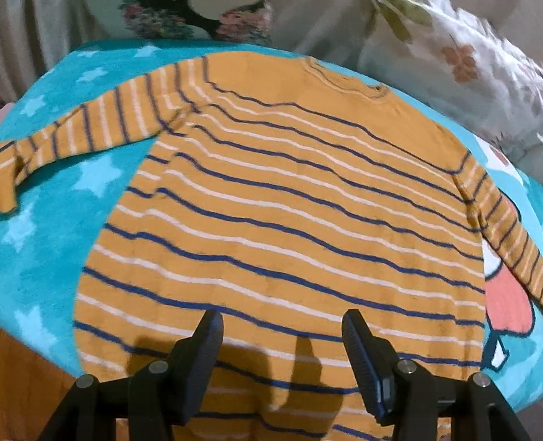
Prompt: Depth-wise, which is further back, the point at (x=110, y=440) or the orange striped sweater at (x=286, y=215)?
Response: the orange striped sweater at (x=286, y=215)

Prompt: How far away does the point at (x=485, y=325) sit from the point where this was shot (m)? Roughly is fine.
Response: 0.21 m

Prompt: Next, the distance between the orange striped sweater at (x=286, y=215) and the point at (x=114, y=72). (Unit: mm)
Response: 356 mm

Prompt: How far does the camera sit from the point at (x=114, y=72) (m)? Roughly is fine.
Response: 0.31 m

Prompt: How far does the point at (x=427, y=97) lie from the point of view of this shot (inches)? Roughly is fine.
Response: 15 in

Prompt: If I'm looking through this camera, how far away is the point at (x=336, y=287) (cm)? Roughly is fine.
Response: 20 cm

